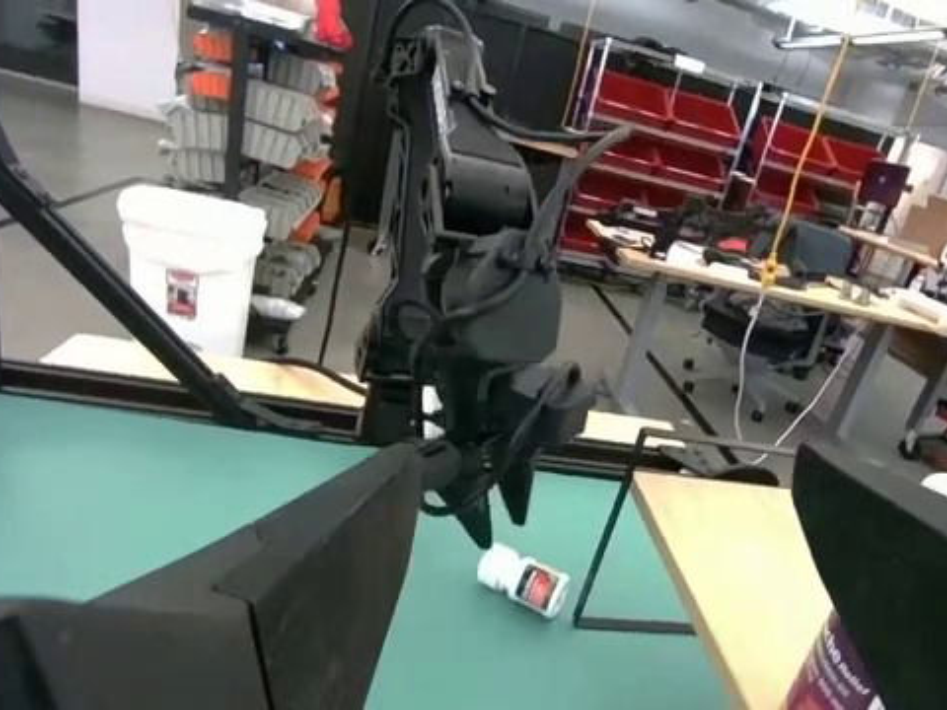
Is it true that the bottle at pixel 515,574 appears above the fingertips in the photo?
no
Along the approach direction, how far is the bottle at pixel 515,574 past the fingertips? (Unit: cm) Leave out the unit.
30.8
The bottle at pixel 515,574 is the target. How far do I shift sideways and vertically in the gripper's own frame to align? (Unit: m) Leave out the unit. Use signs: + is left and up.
+0.031, -0.273
